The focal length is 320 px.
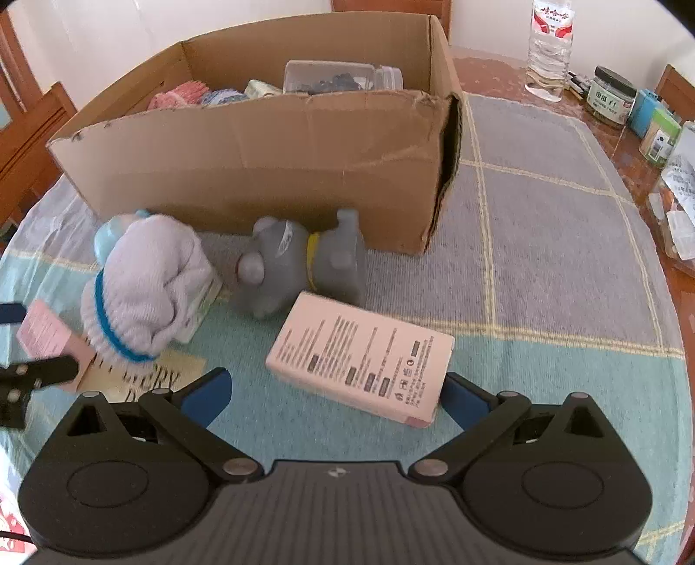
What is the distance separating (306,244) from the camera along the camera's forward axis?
15.8cm

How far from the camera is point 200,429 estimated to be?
6.8 centimetres

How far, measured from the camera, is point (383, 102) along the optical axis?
106 mm

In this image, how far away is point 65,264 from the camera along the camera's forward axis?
22.3 cm

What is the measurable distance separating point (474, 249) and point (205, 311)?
0.168 m

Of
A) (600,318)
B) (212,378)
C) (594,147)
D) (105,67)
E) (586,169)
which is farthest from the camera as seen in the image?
(105,67)

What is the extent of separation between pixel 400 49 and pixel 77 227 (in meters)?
0.366

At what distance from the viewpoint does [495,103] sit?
292mm

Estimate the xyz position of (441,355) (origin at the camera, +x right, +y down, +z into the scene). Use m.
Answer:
(0.045, 0.025, 0.132)

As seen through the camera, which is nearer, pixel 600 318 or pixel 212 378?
pixel 212 378

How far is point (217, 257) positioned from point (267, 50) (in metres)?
0.237

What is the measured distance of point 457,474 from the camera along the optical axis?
5.3 centimetres

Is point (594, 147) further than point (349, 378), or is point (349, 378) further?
point (594, 147)

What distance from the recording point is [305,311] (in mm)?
150

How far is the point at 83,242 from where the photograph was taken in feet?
0.768

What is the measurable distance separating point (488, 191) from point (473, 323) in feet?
0.377

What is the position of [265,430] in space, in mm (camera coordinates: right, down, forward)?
(-35, 64, 145)

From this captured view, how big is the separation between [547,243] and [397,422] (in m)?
0.156

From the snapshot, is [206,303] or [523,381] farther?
[206,303]

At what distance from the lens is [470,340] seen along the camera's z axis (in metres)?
0.158

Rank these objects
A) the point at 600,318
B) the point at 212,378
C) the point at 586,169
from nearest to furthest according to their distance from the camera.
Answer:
the point at 212,378, the point at 600,318, the point at 586,169

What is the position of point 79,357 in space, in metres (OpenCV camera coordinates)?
(-0.166, 0.038, 0.157)

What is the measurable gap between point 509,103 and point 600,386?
0.329m
